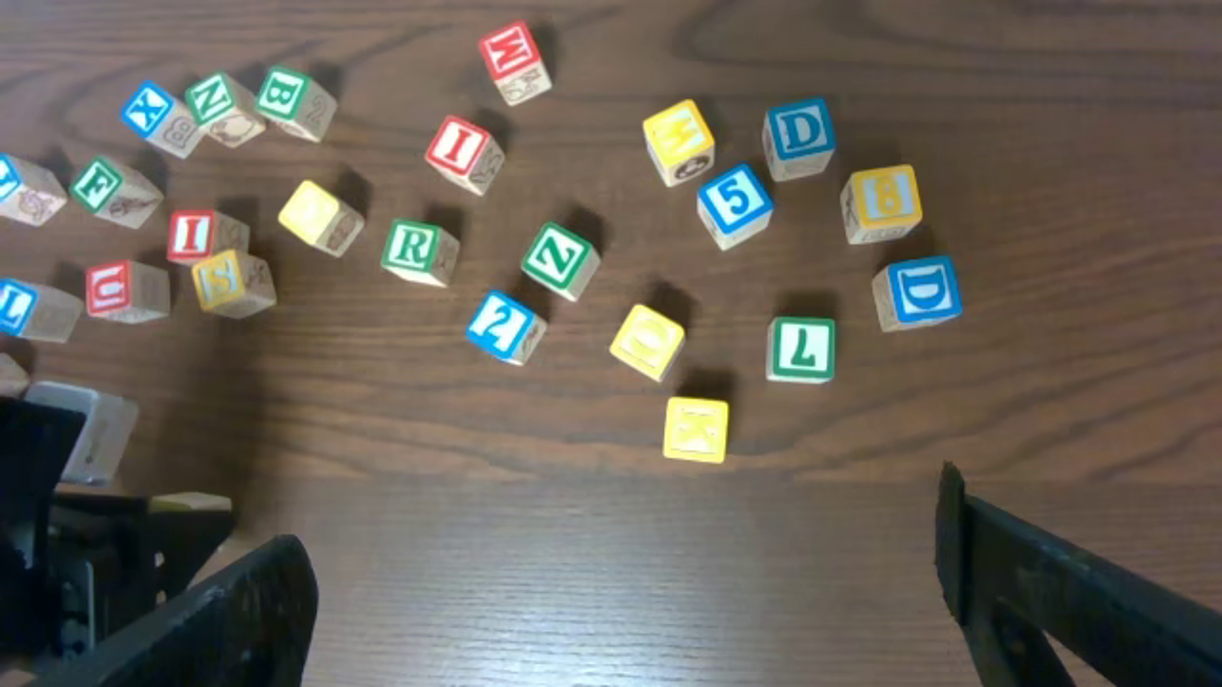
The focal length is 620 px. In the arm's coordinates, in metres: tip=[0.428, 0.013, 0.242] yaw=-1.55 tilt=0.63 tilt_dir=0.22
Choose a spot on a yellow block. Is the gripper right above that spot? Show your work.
Yellow block: pixel (697, 418)
Where the gripper would land: (670, 488)
Gap right in the picture ~ 0.016 m
Gap up in the picture ~ 0.036 m
Picture right, in the arm's axes = (cos(yaw), sin(yaw)) = (cos(-1.55), sin(-1.55)) = (0.021, -1.000)
Picture up, in the arm's axes = (-sin(yaw), cos(yaw)) = (1.000, 0.021)
Move = gap right * picture right + gap up * picture up = 0.016 * (0.021, -1.000) + 0.036 * (1.000, 0.021) = (0.036, -0.015) m
New position = tip + move = (0.428, 0.013) + (0.036, -0.015) = (0.464, -0.002) m
Distance to move = sqrt(0.036**2 + (-0.015)**2) = 0.039 m
Lined up (within 0.02 m)? 0.039 >= 0.02, so no
